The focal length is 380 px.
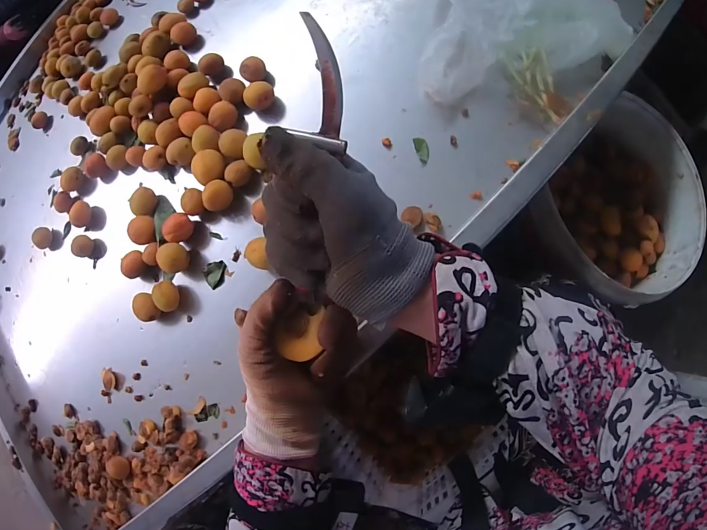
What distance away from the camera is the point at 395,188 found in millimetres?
403

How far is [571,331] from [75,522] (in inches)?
29.24

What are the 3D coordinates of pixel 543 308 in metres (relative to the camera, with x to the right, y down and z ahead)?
(0.122, 0.024, 0.218)

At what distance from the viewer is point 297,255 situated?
219 mm

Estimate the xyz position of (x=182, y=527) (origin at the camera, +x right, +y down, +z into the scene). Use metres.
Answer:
(-0.362, 0.573, 0.619)

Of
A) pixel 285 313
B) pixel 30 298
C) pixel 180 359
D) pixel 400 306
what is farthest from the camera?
pixel 30 298

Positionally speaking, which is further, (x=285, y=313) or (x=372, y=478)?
(x=372, y=478)

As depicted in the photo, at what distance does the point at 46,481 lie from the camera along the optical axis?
16.60 inches

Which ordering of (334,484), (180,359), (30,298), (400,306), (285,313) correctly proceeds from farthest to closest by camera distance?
(30,298) > (180,359) > (334,484) > (285,313) > (400,306)

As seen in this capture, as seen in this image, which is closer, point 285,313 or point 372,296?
point 372,296

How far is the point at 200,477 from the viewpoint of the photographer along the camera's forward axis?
34.3cm

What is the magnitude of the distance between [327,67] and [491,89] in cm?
29.4

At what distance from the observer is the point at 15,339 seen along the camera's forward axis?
480 mm

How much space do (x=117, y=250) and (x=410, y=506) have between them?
63.5 centimetres

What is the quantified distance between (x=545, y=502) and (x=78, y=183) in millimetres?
767

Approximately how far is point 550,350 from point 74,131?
760mm

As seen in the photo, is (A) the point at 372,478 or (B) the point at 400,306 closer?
(B) the point at 400,306

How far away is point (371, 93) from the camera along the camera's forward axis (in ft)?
1.387

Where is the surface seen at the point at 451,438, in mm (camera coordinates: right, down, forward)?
(192, 316, 639)

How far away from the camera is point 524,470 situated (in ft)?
1.129

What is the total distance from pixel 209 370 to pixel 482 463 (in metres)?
0.441

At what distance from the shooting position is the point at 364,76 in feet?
1.397

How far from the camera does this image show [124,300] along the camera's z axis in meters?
0.443
